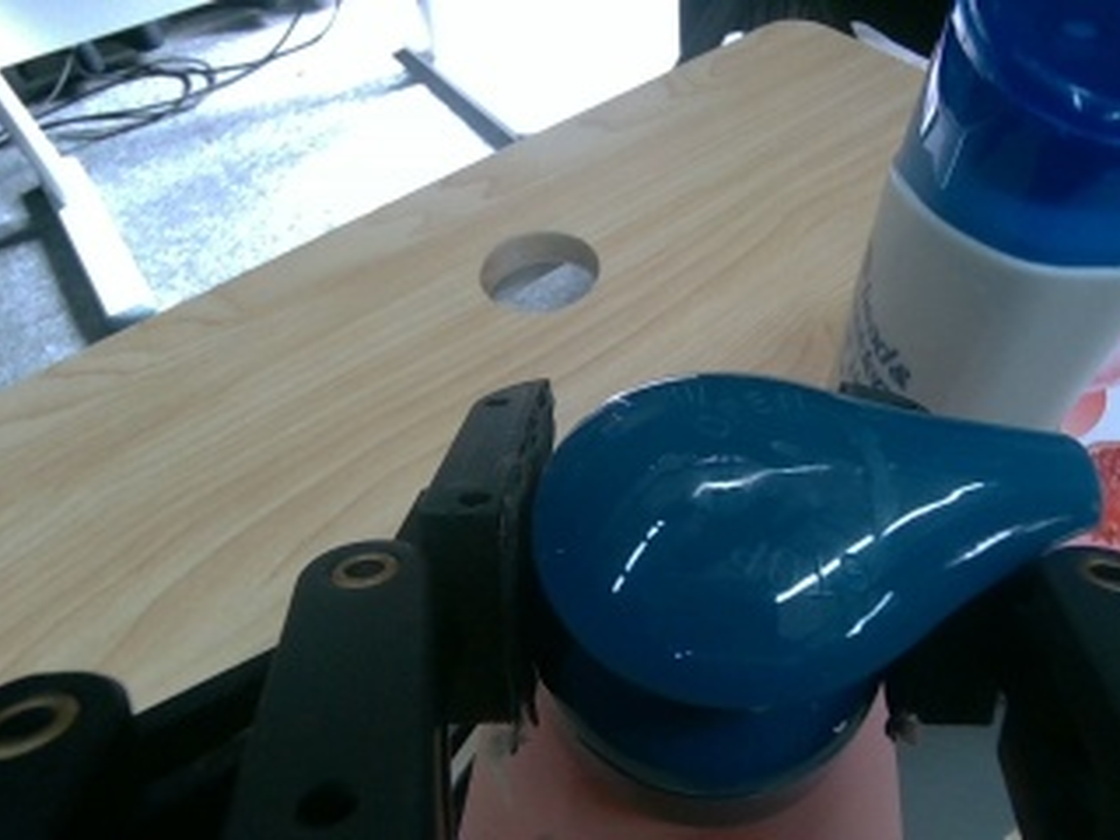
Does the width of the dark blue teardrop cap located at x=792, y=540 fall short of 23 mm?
No.

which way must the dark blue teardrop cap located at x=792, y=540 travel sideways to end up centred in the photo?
left

